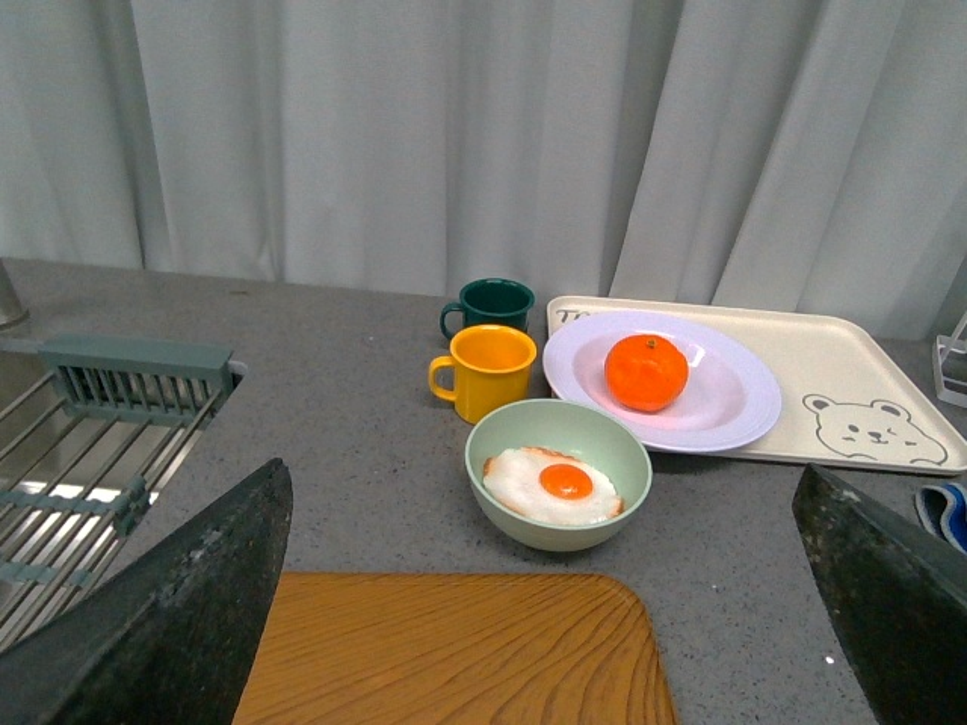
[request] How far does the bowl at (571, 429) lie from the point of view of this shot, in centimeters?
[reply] 49.3 cm
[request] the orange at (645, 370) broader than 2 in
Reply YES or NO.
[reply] YES
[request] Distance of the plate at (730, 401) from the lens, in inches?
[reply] 23.3 in
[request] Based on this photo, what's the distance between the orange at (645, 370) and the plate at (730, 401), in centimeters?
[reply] 10.8 cm
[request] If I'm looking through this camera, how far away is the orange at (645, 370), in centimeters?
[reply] 55.0 cm
